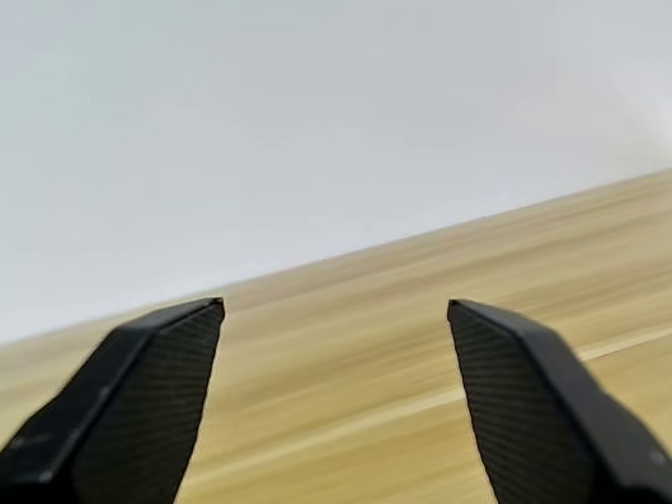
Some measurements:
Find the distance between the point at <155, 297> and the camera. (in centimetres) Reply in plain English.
Relative to the camera, the point at <155, 297> sits at a depth of 54.4 centimetres.

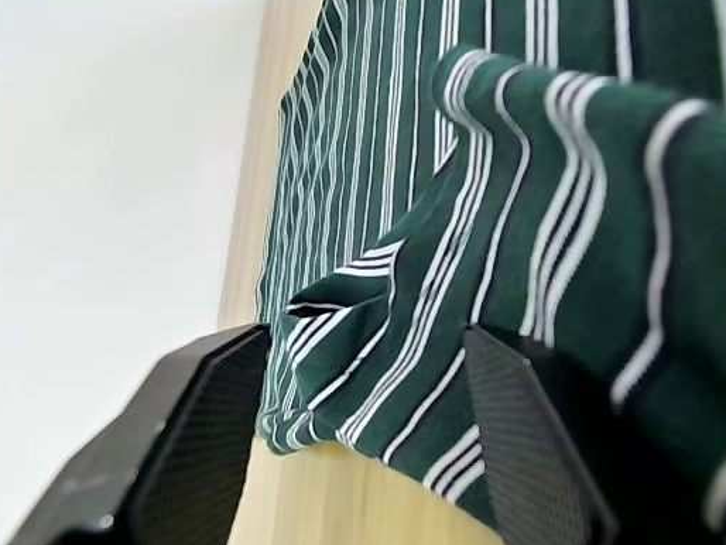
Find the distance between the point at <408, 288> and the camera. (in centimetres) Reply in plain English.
Relative to the camera, the point at <408, 288> sits at a depth of 13.8 centimetres.

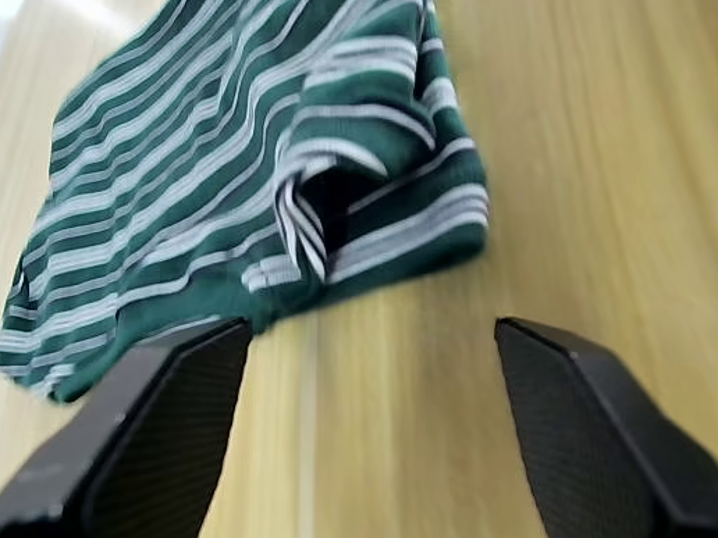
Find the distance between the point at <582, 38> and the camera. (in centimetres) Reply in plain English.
Relative to the camera, the point at <582, 38> sits at a depth of 12.5 centimetres.

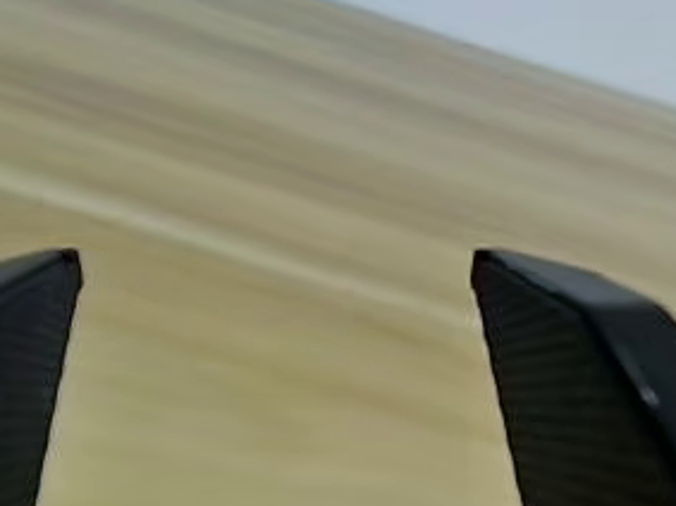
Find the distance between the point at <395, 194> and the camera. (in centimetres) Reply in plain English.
Relative to the camera, the point at <395, 194> sits at a depth of 32.2 centimetres.

